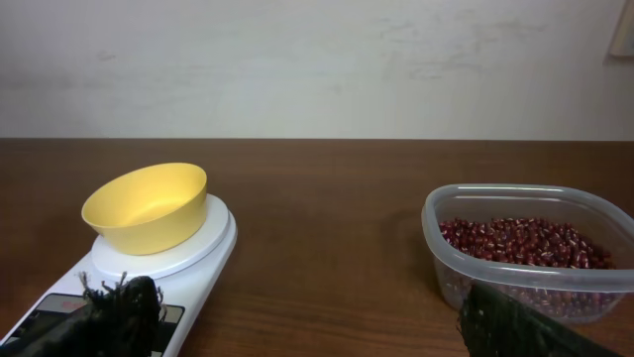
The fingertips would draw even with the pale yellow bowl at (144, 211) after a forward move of 24.6 cm.
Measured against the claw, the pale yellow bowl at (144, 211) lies left.
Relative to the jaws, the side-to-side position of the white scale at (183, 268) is 12.5 cm to the left.
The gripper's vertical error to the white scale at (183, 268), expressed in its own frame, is 13.4 cm down.
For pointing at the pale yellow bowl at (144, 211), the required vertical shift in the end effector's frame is down.
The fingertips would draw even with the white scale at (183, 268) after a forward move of 16.9 cm.
